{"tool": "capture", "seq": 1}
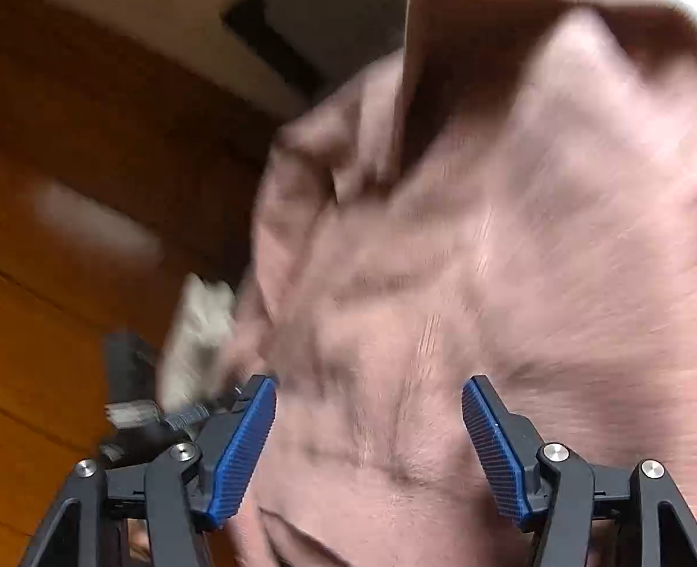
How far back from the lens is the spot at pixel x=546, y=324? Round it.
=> 0.12 m.
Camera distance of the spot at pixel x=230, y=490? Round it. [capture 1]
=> 0.07 m.
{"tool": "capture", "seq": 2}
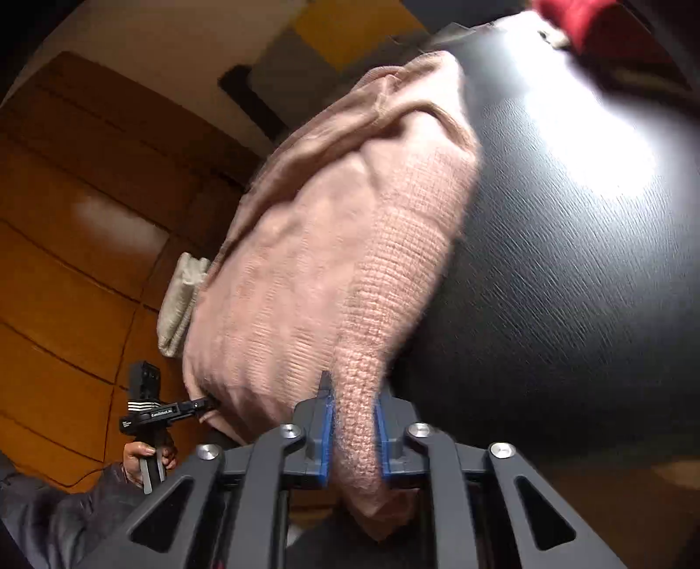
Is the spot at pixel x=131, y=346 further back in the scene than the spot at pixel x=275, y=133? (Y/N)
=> N.
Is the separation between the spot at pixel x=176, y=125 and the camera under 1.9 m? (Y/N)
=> Y.
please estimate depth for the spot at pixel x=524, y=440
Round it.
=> 0.08 m.
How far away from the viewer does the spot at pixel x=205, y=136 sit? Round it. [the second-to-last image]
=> 1.20 m.
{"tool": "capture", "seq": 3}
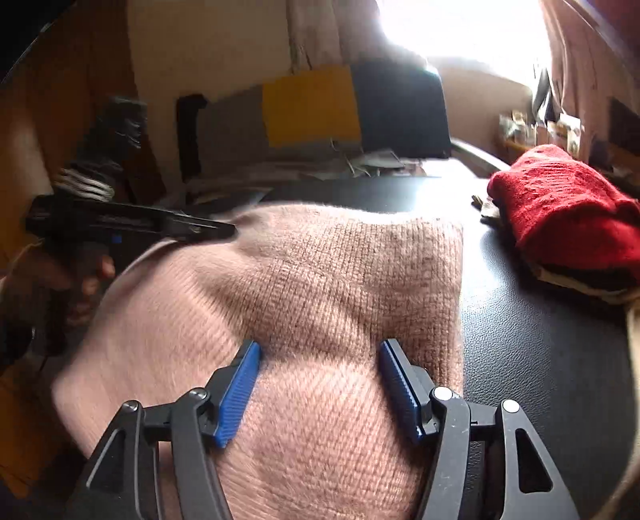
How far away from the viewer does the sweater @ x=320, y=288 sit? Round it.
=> 0.13 m.
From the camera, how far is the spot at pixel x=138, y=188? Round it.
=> 1.06 m.
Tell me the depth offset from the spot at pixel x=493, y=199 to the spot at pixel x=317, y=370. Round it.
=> -0.16 m.
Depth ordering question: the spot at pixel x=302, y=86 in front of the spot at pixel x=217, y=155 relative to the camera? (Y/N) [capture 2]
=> Y.
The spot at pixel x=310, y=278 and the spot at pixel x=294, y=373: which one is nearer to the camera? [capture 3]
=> The spot at pixel x=294, y=373.
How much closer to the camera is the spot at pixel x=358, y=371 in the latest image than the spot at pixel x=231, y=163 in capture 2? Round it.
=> 1.20 m.
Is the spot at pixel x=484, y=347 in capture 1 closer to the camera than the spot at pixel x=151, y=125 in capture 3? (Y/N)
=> Y.
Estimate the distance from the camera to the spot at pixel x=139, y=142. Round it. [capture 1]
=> 1.05 m.
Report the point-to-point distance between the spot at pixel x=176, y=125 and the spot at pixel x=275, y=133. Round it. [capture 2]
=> 0.67 m.
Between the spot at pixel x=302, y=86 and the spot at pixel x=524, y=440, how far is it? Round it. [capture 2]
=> 1.18 m.
